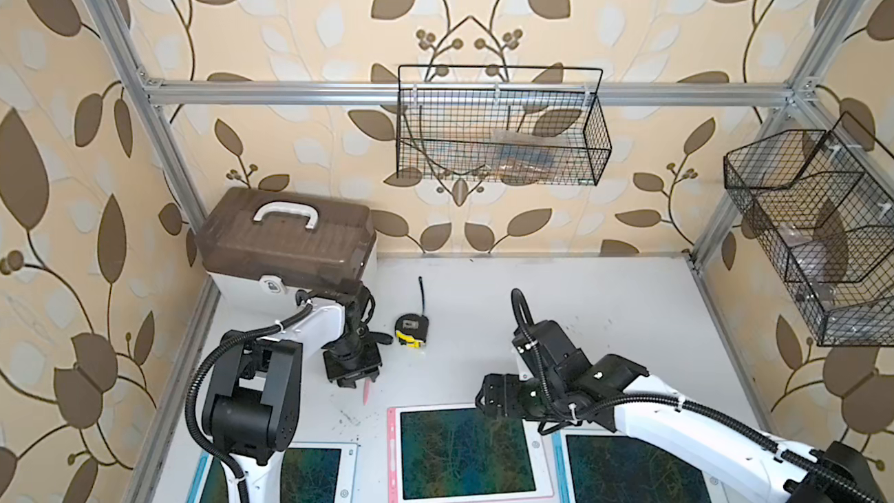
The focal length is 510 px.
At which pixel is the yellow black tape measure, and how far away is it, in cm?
(411, 331), 107.1 cm
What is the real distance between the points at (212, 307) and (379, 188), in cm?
47.0
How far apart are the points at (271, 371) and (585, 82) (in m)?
0.756
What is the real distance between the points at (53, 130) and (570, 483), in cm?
99.1
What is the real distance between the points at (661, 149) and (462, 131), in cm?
41.8
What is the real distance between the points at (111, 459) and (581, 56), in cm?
108.8
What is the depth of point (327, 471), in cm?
90.1
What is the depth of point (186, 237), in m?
1.144
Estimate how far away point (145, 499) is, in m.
0.895
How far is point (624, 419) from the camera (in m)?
0.564
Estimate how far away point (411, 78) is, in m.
0.923
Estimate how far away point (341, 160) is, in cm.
104.9
